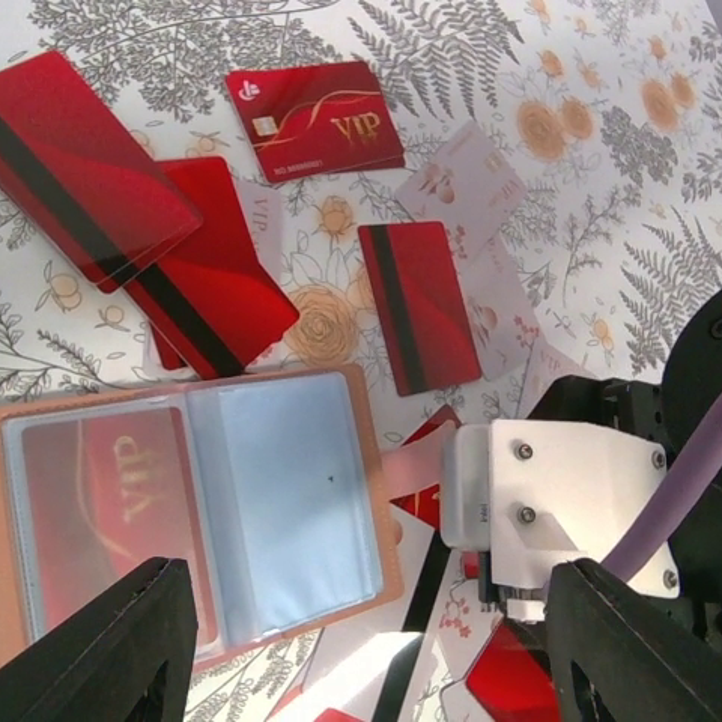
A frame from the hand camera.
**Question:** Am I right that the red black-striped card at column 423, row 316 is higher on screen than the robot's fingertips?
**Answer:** Yes.

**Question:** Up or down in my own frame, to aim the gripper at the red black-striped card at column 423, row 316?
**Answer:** Move down.

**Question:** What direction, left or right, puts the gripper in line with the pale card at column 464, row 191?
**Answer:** It's right for the pale card at column 464, row 191.

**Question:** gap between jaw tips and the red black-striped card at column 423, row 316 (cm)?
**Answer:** Looks like 23.9cm.

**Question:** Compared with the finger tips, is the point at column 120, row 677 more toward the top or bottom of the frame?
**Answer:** The point at column 120, row 677 is nearer the bottom of the frame than the finger tips.

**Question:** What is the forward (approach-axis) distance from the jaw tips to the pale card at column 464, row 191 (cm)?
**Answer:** Still 29.4cm.

